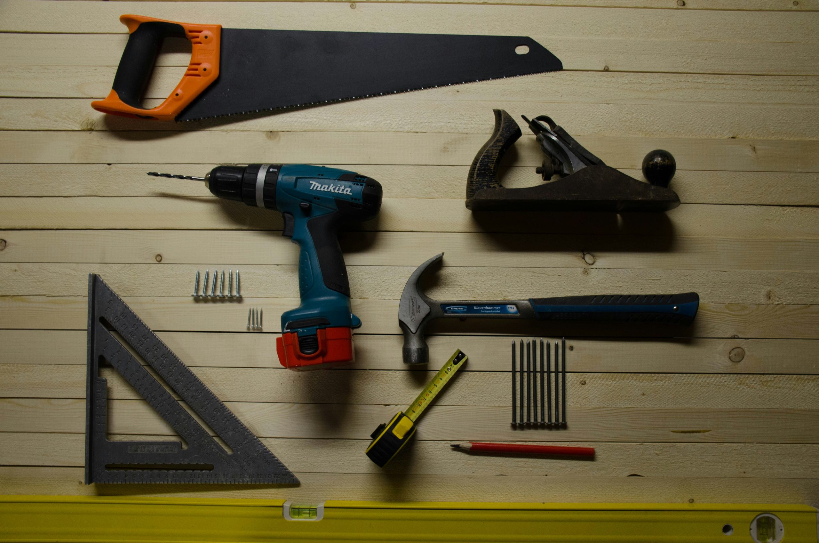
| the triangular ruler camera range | 65 cm |
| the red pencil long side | 16 cm |
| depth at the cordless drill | 63 cm |
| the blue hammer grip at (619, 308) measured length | 19 cm |
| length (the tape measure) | 16 cm |
